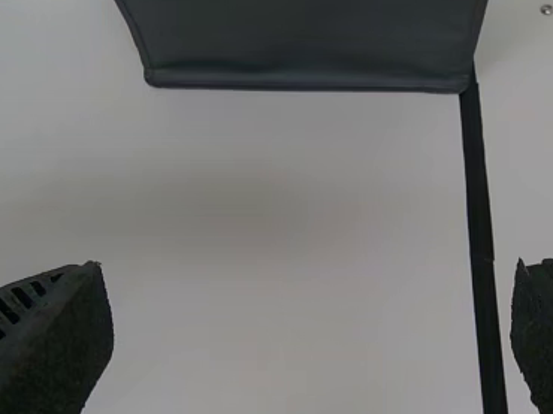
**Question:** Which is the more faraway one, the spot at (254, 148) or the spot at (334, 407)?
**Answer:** The spot at (254, 148).

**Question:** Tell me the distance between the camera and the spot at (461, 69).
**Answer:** 20.3 in.

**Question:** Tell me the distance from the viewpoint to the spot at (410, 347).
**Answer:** 16.8 in.

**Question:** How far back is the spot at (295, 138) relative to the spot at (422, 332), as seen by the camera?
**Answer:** 3.7 in.

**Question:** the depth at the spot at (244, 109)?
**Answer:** 21.4 in.

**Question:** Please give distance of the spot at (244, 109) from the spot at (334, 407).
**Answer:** 10.8 in.

